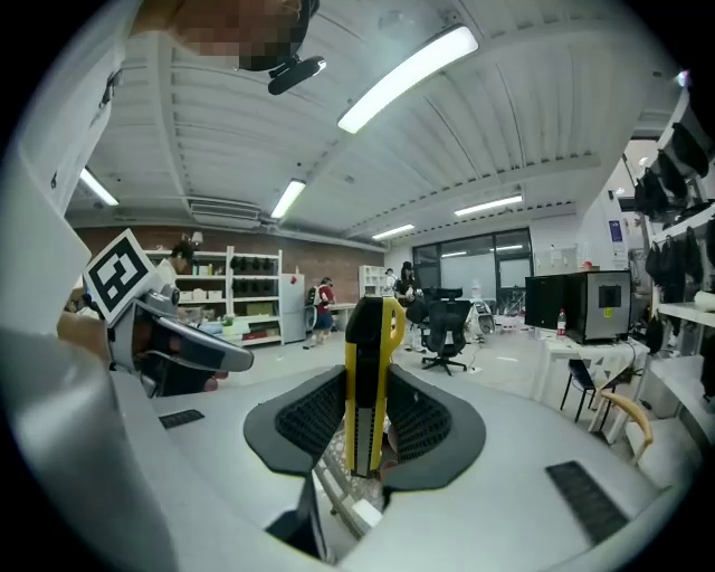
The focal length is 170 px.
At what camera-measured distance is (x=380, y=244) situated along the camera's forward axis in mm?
5617

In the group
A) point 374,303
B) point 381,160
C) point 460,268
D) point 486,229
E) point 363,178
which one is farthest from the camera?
point 460,268

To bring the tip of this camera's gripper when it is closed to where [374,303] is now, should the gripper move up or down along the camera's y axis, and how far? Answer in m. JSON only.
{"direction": "up", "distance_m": 0.042}

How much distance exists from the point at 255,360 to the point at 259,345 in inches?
30.86

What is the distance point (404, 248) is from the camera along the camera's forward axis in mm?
5423

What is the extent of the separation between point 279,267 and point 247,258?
26.49 inches

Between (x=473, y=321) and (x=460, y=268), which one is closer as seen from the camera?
(x=473, y=321)

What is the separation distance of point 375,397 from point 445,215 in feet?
14.43

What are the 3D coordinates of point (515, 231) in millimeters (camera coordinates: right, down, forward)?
(3664, -1306, 3202)

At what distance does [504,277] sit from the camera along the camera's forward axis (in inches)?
135.99

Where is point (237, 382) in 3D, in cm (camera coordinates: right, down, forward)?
(-164.1, 125.3, 168.6)

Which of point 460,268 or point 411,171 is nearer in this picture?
point 411,171

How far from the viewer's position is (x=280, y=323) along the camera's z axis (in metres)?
3.29

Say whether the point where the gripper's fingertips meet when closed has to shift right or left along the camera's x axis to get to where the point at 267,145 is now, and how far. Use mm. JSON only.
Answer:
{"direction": "left", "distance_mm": 1161}

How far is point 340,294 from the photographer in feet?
16.20

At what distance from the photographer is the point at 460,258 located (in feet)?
14.09

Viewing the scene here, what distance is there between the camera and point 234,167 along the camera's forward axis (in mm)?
1713

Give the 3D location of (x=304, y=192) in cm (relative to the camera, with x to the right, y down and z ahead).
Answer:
(-93.1, -142.4, 232.1)

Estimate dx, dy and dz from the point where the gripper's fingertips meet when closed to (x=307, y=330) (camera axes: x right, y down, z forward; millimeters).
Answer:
(-1282, 957, 3515)

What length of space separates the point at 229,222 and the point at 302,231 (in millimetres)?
1679

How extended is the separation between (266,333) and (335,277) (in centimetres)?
239.6

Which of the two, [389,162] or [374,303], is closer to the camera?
[374,303]

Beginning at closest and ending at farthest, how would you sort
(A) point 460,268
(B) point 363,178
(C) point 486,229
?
(B) point 363,178
(C) point 486,229
(A) point 460,268

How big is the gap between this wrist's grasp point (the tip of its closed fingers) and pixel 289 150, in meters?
2.50

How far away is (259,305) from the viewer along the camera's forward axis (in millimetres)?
3186

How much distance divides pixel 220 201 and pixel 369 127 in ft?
9.38

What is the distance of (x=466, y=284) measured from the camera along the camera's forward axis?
417.3 cm
